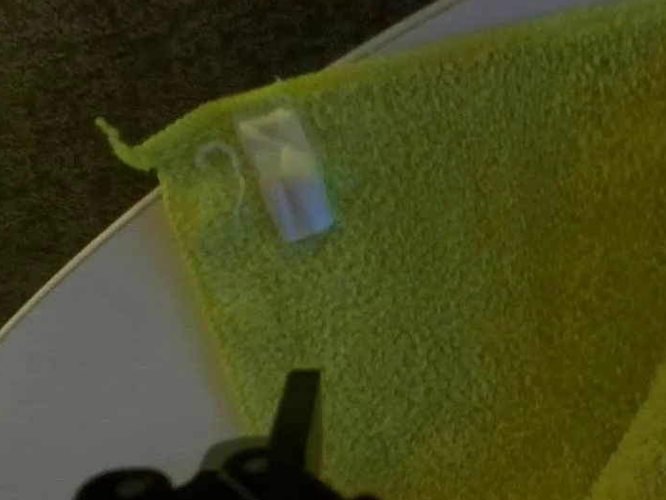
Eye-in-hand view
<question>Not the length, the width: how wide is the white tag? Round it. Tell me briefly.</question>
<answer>The true width of the white tag is 2 cm.</answer>
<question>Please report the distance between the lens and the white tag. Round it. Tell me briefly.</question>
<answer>Measured from the camera, the white tag is 21 cm away.</answer>
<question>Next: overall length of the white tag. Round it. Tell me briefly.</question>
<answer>The object referred to as the white tag is roughly 4 cm long.</answer>
